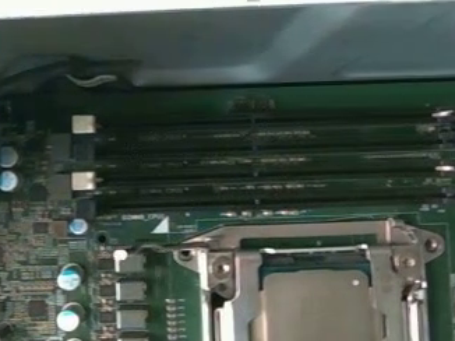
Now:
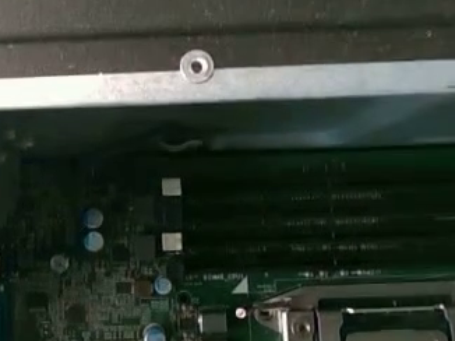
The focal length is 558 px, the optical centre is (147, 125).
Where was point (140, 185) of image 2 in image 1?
[57, 122]
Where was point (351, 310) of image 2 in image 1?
[271, 251]
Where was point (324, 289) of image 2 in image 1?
[246, 229]
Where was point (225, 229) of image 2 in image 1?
[145, 168]
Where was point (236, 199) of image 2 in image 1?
[157, 137]
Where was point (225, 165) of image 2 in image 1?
[147, 102]
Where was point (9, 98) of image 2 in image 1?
out of view
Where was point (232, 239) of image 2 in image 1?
[152, 178]
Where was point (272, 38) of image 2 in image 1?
out of view
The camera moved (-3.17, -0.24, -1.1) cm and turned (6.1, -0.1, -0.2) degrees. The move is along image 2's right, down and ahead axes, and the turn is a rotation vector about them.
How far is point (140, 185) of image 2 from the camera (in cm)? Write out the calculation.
Match in image 1: (57, 122)
Lens distortion: small
With the camera's turn undone = (57, 122) rotated by (-6.1, 0.1, 0.2) degrees = (57, 181)
Disparity in x = 57 - 140 = -83 px
Pixels from centre = 57 - 147 = -90 px
Depth = (focal length × move right - pixels from centre × move ahead) / disparity = (558 × (-3.17) - (-90) × (-1.1)) / (-83) = (-1768.86 - 99) / (-83) = -1867.86 / (-83) = 22.5 cm
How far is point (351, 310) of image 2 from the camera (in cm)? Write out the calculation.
Match in image 1: (271, 251)
Lens distortion: small
With the camera's turn undone = (271, 251) rotated by (-6.1, 0.1, 0.2) degrees = (275, 316)
Disparity in x = 275 - 351 = -76 px
Pixels from centre = 275 - 147 = 128 px
Depth = (focal length × move right - pixels from centre × move ahead) / disparity = (558 × (-3.17) - 128 × (-1.1)) / (-76) = (-1768.86 - (-140.8)) / (-76) = -1628.06 / (-76) = 21.4 cm
